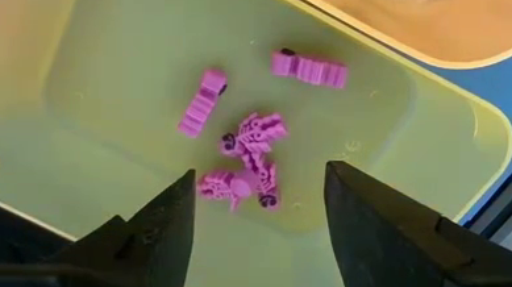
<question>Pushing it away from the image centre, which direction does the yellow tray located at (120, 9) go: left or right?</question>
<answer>left</answer>
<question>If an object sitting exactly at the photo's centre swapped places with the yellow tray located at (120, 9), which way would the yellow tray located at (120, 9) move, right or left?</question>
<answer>right</answer>
